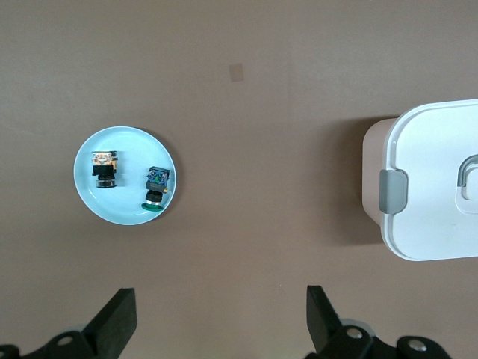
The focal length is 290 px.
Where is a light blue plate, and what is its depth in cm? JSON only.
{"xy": [140, 151], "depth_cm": 53.8}
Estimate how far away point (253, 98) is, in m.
0.527
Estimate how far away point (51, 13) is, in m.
0.483
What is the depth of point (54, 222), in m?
0.562
